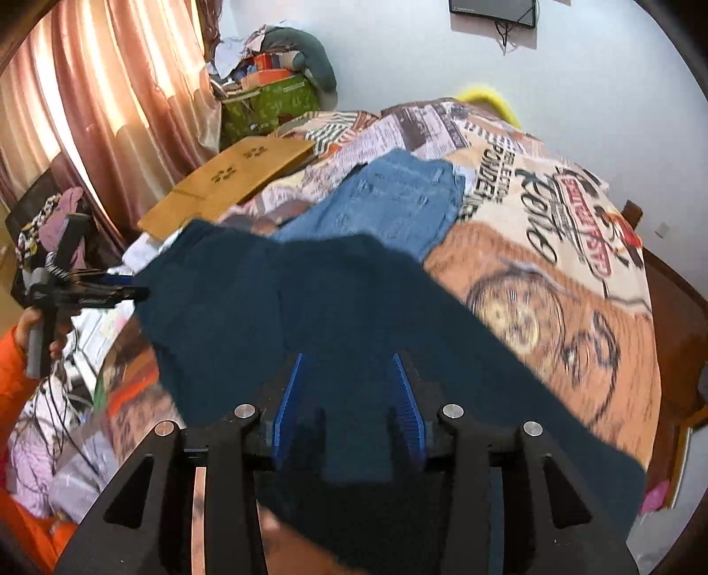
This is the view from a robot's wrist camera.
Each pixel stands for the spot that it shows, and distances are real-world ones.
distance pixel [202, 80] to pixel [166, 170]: 630 millimeters
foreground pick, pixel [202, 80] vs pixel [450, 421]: pixel [450, 421]
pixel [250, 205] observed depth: 469 millimeters
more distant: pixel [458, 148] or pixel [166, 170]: pixel [166, 170]
